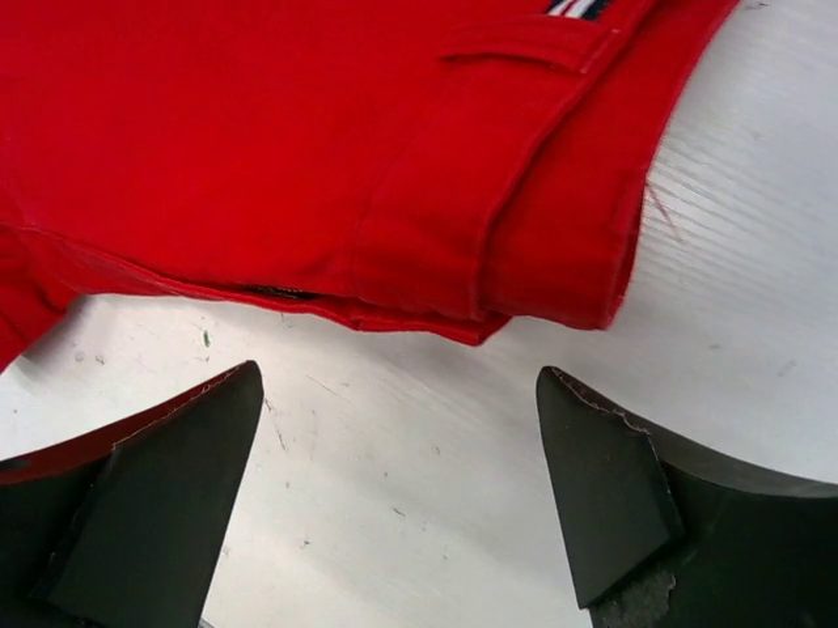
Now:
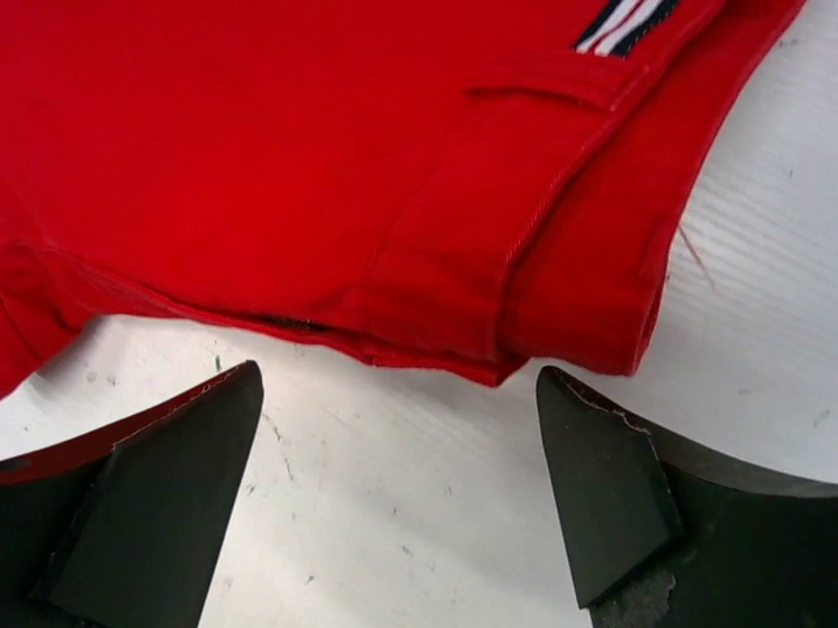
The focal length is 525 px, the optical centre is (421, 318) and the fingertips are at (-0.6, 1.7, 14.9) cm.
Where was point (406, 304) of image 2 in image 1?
[393, 267]
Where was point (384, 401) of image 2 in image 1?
[371, 367]
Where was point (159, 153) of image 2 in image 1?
[138, 127]
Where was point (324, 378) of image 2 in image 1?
[311, 347]
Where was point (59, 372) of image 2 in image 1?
[46, 353]
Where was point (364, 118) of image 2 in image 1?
[345, 86]
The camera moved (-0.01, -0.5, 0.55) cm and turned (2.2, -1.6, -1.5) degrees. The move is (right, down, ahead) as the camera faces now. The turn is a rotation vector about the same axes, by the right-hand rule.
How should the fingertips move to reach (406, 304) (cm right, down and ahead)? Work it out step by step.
In image 1: (393, 267)
Lens distortion: small
Corrected for the turn = (393, 267) rotated by (-2.2, 1.6, 1.5) degrees = (409, 287)
Disparity in y = 287 - 304 = -17 px
Pixels from centre = 287 - 318 = -31 px
Depth = (focal length * move down - pixels from centre * move ahead) / disparity = (525 * (-0.5) - (-31) * 0.55) / (-17) = (-262.5 - (-17.05)) / (-17) = -245.45 / (-17) = 14.4 cm
Right of the camera = (x - centre x) * depth / focal length = (406 - 421) * 14.4 / 525 = -0.4 cm
Down from the camera = (y - centre y) * depth / focal length = (304 - 318) * 14.4 / 525 = -0.4 cm
Offset = (right, down, depth) - fingertips = (-0.4, -0.4, 14.4) - (-0.6, 1.7, 14.9) = (0.2, -2.1, -0.5) cm
If I closed now, would that point be between the fingertips? maybe
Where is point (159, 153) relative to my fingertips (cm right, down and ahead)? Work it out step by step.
In image 1: (138, 127)
Lens distortion: small
Corrected for the turn = (138, 127) rotated by (-2.2, 1.6, 1.5) degrees = (165, 145)
Disparity in y = 145 - 153 = -8 px, too small to triangulate
Depth by eye: about 21.9 cm
Right of the camera: about -11.1 cm
Down from the camera: about -6.9 cm
Offset = (right, down, depth) - fingertips = (-11.1, -6.9, 21.9) - (-0.6, 1.7, 14.9) = (-10.5, -8.6, 7.0) cm
If I closed now, would that point be between the fingertips? no
